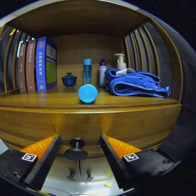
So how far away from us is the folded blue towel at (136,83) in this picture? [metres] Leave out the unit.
0.20

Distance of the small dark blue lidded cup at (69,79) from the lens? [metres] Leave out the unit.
0.37

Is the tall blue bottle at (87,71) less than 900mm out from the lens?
Yes

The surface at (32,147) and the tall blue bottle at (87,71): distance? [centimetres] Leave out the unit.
37

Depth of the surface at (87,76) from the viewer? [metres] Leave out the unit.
0.39

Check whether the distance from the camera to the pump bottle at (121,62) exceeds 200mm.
Yes

